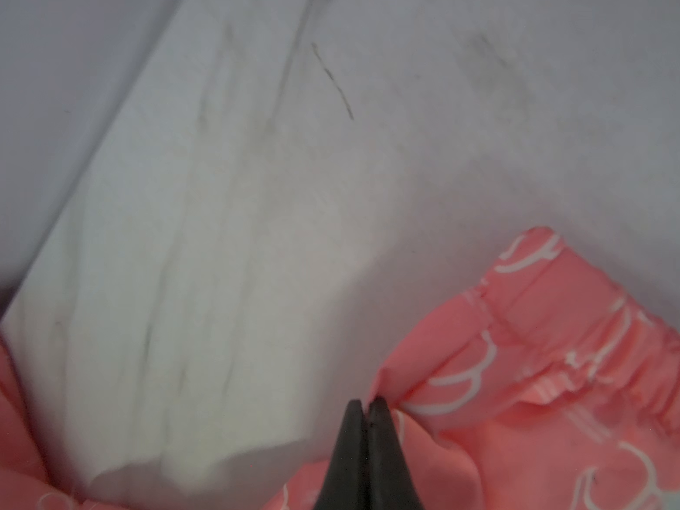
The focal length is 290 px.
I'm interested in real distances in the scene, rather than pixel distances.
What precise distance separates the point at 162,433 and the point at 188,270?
0.12m

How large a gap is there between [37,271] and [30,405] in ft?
0.43

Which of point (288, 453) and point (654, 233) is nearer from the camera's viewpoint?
point (654, 233)

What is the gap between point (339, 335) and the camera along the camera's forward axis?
0.15 metres

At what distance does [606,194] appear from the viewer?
0.09 metres

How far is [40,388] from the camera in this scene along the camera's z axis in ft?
0.93

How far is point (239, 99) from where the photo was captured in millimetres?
148

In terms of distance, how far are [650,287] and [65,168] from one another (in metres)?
0.33

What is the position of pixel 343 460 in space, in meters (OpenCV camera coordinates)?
(0.001, 0.045, 0.070)

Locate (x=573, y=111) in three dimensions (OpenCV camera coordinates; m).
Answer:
(0.080, -0.046, 0.094)

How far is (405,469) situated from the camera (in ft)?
0.22

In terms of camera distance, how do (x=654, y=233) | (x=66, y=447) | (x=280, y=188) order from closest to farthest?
1. (x=654, y=233)
2. (x=280, y=188)
3. (x=66, y=447)

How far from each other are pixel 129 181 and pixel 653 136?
25.3 cm

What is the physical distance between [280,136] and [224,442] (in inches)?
7.00

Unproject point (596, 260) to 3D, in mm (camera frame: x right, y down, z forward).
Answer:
(92, 2, 98)

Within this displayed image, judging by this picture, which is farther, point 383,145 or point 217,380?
point 217,380

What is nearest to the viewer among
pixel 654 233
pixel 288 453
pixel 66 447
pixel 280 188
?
pixel 654 233

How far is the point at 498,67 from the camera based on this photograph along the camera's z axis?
10.1cm

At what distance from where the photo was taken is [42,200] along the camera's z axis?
0.774 ft

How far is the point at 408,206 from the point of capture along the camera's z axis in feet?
0.40

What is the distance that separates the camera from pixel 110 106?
188mm

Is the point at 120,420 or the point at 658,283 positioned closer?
the point at 658,283

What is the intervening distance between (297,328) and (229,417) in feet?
0.27
